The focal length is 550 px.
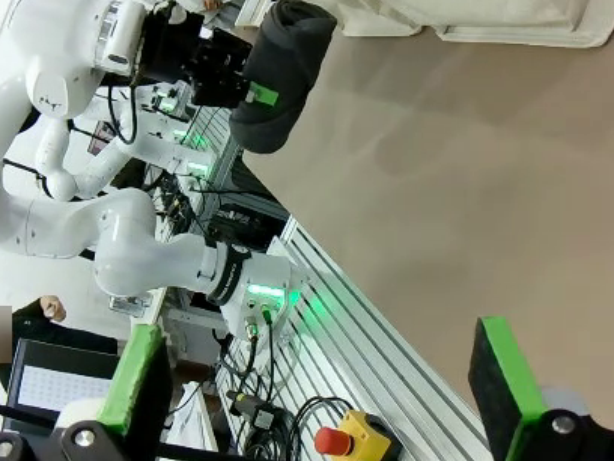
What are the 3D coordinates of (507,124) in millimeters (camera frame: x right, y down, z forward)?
(192, -100, 489)

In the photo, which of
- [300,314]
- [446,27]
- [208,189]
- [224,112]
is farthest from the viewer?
[224,112]

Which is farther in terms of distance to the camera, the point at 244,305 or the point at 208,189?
the point at 208,189

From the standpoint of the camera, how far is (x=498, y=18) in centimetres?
45.1

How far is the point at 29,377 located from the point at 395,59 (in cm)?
111.1

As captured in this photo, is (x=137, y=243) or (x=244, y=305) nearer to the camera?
(x=137, y=243)

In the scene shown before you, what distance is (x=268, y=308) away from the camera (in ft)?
3.57

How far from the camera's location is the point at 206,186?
2149 mm

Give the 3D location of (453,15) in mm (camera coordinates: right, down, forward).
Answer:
(150, -219, 514)

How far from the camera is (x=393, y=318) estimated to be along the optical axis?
0.56 m

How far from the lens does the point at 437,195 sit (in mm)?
558

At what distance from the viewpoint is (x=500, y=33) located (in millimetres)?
505

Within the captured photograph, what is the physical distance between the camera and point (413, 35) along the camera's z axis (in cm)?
70.7

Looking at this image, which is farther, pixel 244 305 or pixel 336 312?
pixel 244 305

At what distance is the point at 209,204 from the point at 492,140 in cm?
175.7

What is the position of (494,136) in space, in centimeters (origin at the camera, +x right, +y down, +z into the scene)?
(18.2, -9.0, 50.4)

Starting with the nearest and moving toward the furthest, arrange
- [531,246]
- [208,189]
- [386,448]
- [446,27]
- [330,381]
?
[531,246]
[446,27]
[386,448]
[330,381]
[208,189]

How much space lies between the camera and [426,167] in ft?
1.93

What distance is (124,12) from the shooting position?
56.2 cm

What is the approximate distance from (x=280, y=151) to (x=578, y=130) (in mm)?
673

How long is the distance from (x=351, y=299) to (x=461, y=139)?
1.441ft

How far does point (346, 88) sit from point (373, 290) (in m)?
0.38

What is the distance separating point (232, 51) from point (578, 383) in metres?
0.52
